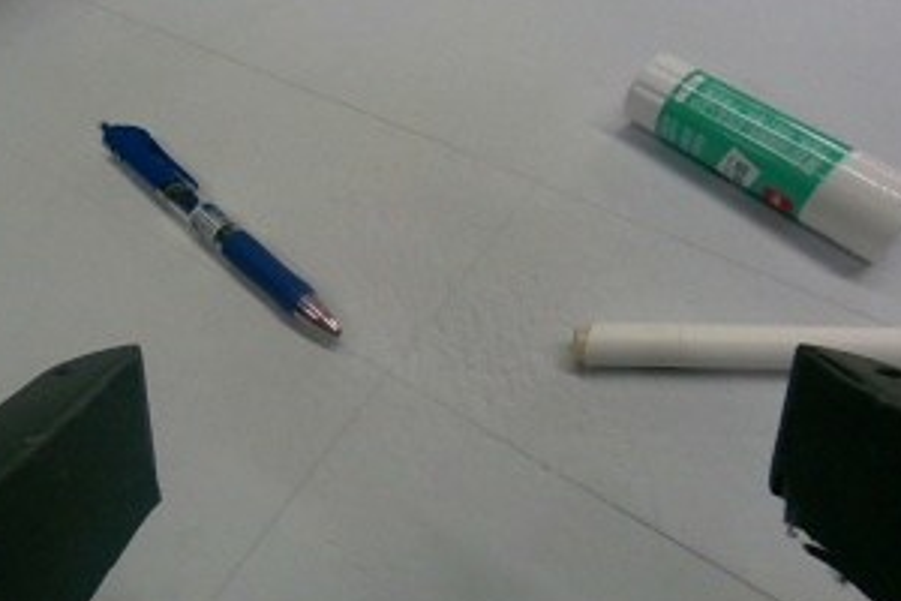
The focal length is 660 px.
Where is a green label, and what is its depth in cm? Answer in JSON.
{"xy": [755, 142], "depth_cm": 20.9}
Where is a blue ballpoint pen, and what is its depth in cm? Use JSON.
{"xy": [124, 139], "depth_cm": 26.0}
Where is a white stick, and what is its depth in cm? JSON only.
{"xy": [611, 344], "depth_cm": 18.9}
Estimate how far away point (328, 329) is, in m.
0.208
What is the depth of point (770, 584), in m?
0.162
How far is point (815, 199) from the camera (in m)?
0.200
